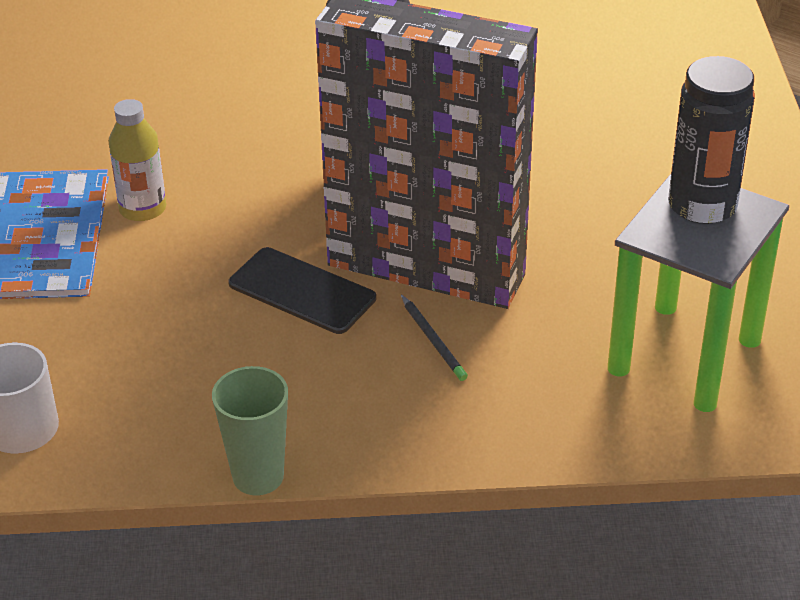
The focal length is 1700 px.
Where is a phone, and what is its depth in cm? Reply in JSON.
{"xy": [303, 290], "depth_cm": 175.8}
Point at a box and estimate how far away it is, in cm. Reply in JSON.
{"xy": [426, 145], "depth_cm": 164.5}
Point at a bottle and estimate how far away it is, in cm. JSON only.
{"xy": [136, 163], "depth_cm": 180.7}
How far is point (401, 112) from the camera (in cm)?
163.0
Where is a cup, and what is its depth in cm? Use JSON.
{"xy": [253, 436], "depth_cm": 149.6}
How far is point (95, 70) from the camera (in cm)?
207.9
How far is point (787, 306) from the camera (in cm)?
174.4
